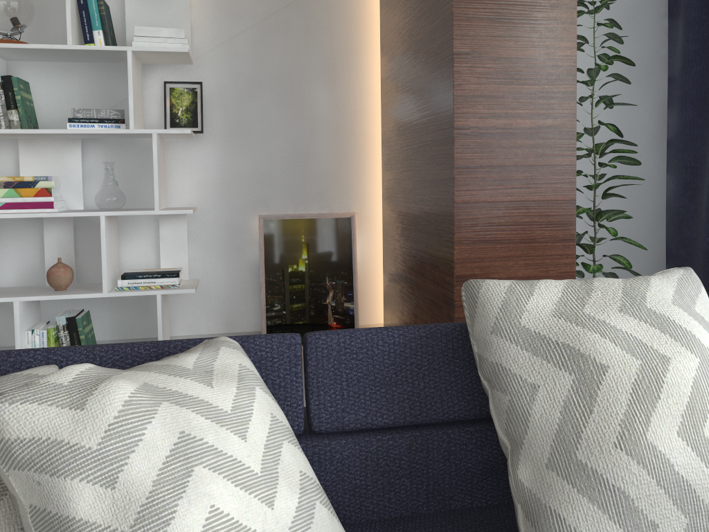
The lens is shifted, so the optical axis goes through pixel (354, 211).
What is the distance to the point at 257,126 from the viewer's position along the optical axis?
308 centimetres

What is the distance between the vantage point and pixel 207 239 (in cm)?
306

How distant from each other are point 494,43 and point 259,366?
149 cm

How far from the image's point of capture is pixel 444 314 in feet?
7.23

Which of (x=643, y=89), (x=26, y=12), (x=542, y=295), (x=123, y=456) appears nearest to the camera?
(x=123, y=456)

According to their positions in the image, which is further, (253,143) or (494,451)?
(253,143)

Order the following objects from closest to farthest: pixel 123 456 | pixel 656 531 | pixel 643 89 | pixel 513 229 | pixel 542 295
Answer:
pixel 123 456 → pixel 656 531 → pixel 542 295 → pixel 513 229 → pixel 643 89

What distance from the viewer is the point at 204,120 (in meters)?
3.03

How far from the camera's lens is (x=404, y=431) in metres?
1.04

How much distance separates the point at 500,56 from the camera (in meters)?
2.08

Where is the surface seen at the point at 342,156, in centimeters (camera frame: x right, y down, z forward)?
(-6, -29, 317)

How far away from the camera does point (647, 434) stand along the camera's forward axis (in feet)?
2.78

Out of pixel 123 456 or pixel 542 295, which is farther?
pixel 542 295

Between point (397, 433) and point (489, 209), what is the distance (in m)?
1.20

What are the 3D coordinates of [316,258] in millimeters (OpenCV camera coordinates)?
(-194, 240, 3147)

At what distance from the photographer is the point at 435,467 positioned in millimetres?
1039

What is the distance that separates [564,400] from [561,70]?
4.97 ft

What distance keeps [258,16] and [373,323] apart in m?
1.68

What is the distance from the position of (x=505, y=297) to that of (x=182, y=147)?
91.8 inches

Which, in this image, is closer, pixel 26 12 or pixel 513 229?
pixel 513 229

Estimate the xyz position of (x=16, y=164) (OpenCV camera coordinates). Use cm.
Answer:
(-159, -22, 288)

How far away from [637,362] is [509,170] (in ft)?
4.13

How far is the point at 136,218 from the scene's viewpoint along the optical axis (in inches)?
118
